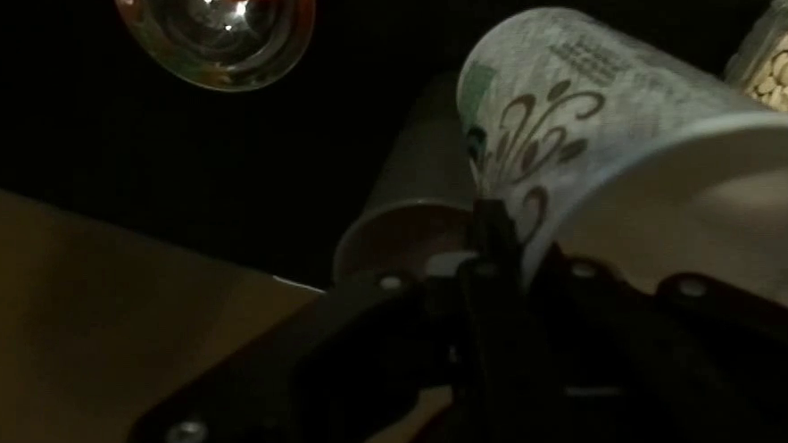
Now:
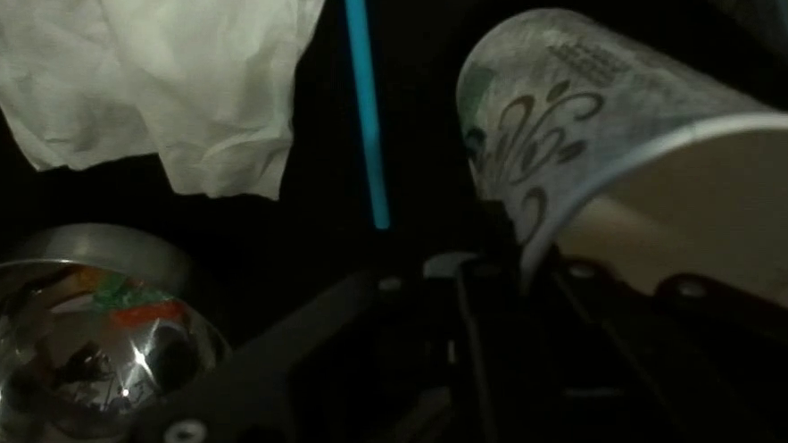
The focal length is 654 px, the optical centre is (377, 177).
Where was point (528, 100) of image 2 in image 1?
moved
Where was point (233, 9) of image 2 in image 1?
out of view
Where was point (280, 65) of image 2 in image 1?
out of view
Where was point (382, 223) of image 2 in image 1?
out of view
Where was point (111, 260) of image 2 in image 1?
out of view
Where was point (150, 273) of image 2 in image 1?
out of view
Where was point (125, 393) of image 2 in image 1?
[226, 29]
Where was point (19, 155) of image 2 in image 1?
out of view
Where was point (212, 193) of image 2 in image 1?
out of view
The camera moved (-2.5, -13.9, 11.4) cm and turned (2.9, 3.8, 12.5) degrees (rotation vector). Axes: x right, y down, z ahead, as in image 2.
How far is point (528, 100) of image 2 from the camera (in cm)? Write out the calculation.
In image 1: it moved, so can't triangulate
Depth ≈ 17.1 cm
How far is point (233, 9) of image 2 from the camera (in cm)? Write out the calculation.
In image 1: out of view, so can't triangulate
Depth ≈ 21.9 cm
